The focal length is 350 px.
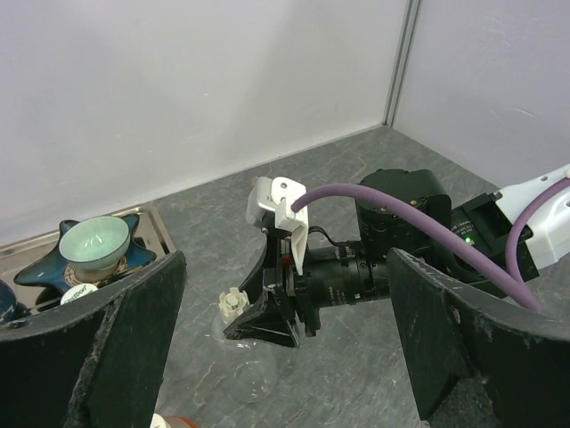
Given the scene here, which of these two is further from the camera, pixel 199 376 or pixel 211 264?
pixel 211 264

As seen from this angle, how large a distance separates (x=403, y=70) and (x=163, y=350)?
1061 millimetres

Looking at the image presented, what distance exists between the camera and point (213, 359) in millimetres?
504

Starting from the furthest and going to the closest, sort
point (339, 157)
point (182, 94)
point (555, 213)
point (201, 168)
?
point (339, 157)
point (201, 168)
point (182, 94)
point (555, 213)

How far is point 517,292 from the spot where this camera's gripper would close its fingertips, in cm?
14.2

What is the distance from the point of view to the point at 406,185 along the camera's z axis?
0.877 ft

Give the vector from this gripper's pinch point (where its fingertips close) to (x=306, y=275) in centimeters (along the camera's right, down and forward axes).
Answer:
(1.7, 3.4, 16.0)

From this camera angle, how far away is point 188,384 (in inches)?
18.79

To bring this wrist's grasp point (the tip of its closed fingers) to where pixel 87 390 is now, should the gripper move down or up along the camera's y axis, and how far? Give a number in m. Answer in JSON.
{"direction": "down", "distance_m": 0.021}

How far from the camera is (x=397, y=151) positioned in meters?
0.96

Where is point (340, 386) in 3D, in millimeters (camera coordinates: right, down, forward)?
(70, 236, 479)

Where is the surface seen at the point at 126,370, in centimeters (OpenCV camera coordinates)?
(-4.5, 4.3, 9.5)

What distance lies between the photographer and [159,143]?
744mm

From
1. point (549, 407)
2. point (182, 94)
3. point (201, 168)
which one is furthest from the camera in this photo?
point (201, 168)

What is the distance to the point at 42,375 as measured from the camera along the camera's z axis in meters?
0.06

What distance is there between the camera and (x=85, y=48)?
1.901 ft

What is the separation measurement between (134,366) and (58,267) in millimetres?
596

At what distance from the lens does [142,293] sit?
0.346 feet

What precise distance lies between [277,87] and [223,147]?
0.19 metres

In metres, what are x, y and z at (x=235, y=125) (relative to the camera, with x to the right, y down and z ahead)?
(-0.128, -0.213, 0.822)

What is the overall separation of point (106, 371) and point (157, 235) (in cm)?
64.1

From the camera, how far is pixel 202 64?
70.4 cm

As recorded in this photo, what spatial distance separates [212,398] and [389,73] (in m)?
0.94

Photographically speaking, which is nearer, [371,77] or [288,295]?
[288,295]

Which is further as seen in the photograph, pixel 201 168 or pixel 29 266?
pixel 201 168

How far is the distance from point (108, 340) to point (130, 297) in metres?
0.01

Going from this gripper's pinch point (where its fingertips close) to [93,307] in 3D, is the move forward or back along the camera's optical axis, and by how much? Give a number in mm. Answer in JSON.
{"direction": "back", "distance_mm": 62}
